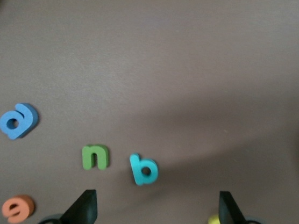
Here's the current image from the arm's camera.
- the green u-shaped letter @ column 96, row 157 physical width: 26 millimetres
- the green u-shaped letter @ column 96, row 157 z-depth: 210 millimetres
